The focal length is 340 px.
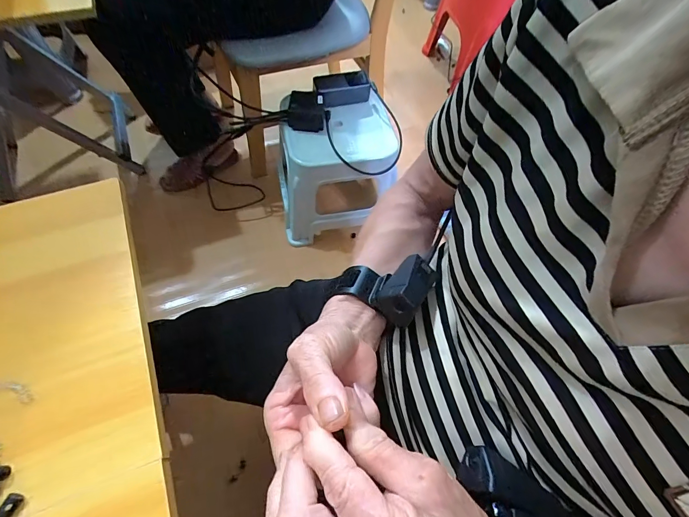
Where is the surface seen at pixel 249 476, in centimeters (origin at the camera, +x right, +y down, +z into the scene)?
(-18.9, 43.3, 68.2)

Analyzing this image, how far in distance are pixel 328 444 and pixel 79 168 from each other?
3.948ft

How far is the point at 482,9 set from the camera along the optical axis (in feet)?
3.450

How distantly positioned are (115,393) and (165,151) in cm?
96.3

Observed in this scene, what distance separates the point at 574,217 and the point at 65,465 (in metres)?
0.379

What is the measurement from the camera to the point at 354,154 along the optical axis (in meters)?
0.755

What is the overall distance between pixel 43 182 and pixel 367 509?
1344mm

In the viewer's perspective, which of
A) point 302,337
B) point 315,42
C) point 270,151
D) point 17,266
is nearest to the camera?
point 302,337

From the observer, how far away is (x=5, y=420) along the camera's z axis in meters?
0.265

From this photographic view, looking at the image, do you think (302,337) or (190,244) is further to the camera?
(190,244)

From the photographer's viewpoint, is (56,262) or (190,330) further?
(190,330)

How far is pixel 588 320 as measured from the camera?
17.9 cm

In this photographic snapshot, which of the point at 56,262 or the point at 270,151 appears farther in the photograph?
the point at 270,151

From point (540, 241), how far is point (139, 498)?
1.056 ft

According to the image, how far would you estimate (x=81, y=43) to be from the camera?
1.342m

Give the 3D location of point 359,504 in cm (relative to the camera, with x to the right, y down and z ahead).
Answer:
(0.7, 11.1, 15.4)

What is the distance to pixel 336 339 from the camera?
0.788 feet

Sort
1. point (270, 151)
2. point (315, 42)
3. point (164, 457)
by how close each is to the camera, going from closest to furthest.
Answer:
point (164, 457) < point (315, 42) < point (270, 151)

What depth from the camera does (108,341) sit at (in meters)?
0.299

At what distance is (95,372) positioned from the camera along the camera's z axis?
286 millimetres

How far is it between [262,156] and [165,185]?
0.324 m

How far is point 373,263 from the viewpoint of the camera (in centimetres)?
32.9

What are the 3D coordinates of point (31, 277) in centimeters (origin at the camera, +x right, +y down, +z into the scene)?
(-29.7, 1.8, 32.5)
